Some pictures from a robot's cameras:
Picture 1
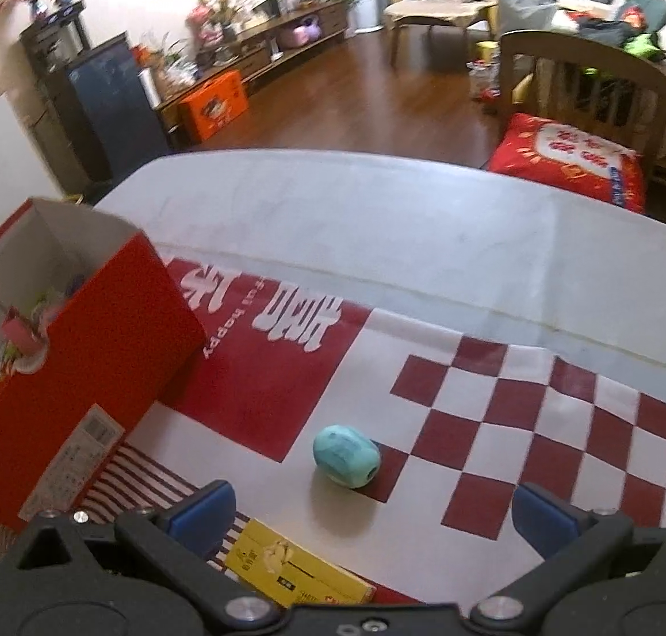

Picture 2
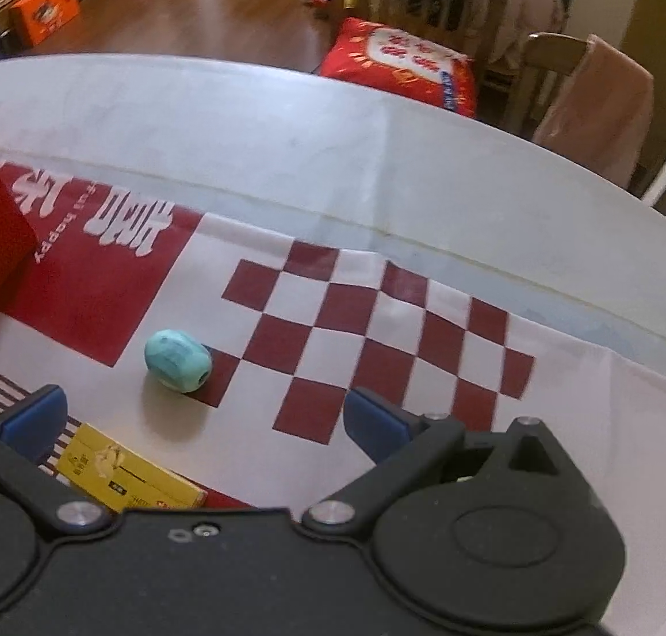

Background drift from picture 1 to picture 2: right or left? Left.
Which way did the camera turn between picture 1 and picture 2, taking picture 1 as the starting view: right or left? Right.
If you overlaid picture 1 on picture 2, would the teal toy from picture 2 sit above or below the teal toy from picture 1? Above.
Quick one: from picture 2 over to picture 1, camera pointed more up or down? Up.
